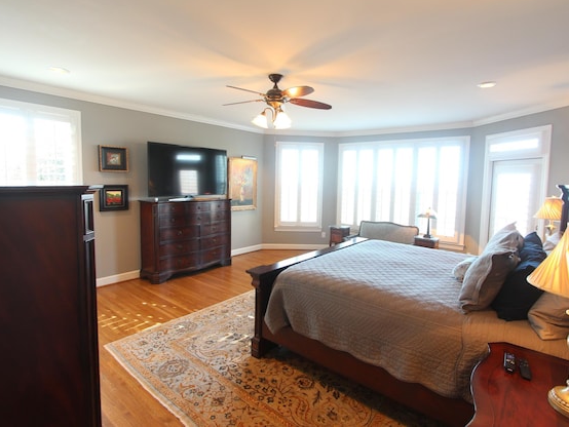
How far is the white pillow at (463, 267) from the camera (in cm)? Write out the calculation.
Edge pixels: (472, 255), (457, 280)
Real size across the line of sight ~ 23.4 cm
Size in pixels = sqrt((472 - 457)**2 + (280 - 255)**2) = 29 px
Focal length ~ 290 px
Depth = focal length * real size / size in pixels = 290 * 23.4 / 29 = 234.0 cm
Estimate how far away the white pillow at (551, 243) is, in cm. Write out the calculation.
Edge pixels: (559, 231), (544, 251)
Real size across the line of sight ~ 20.5 cm
Size in pixels = sqrt((559 - 544)**2 + (251 - 231)**2) = 25 px
Depth = focal length * real size / size in pixels = 290 * 20.5 / 25 = 237.8 cm
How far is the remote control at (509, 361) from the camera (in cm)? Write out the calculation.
Edge pixels: (509, 352), (509, 373)
Real size across the line of sight ~ 9.1 cm
Size in pixels = 373 - 352 = 21 px
Depth = focal length * real size / size in pixels = 290 * 9.1 / 21 = 125.7 cm
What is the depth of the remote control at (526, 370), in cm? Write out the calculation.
Edge pixels: (521, 359), (528, 380)
Real size across the line of sight ~ 9.5 cm
Size in pixels = sqrt((528 - 521)**2 + (380 - 359)**2) = 22 px
Depth = focal length * real size / size in pixels = 290 * 9.5 / 22 = 125.2 cm
